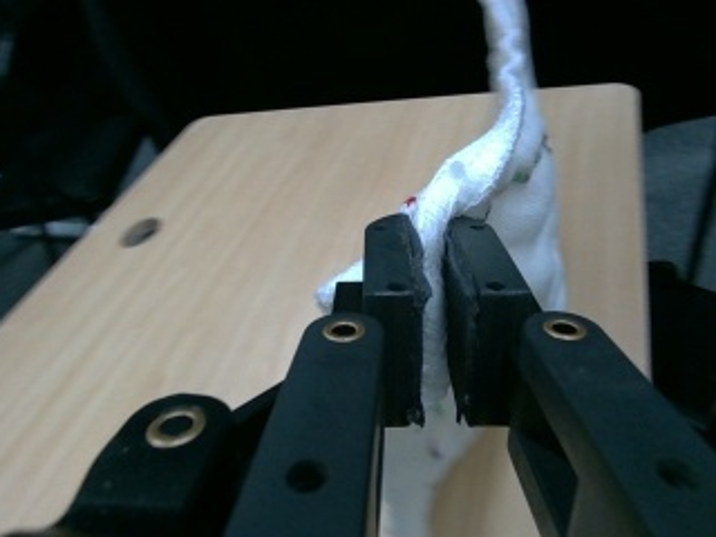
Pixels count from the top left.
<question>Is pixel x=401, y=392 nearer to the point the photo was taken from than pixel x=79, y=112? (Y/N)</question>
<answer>Y</answer>
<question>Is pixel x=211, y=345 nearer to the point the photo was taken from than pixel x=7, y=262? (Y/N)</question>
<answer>Y</answer>
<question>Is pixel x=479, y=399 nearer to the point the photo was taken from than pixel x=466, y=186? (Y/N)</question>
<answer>Y</answer>
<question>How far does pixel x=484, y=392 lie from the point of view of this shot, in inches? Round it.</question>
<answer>approximately 3 inches</answer>
